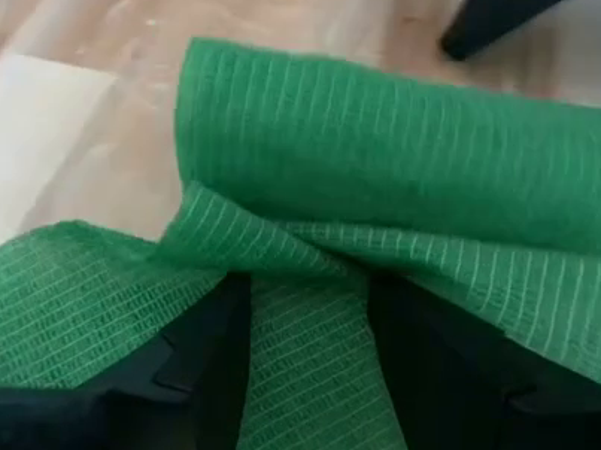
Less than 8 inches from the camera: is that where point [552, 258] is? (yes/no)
Yes

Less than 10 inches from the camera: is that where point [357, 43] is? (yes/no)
Yes

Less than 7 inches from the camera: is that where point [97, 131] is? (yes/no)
Yes

